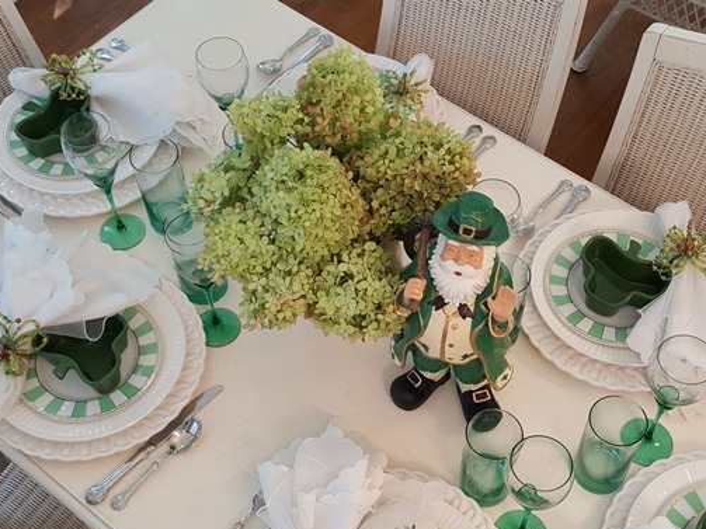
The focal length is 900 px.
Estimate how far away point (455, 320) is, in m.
1.25
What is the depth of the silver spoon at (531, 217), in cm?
166.0
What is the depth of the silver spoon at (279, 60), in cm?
186.6
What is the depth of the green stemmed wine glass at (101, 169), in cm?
159.7
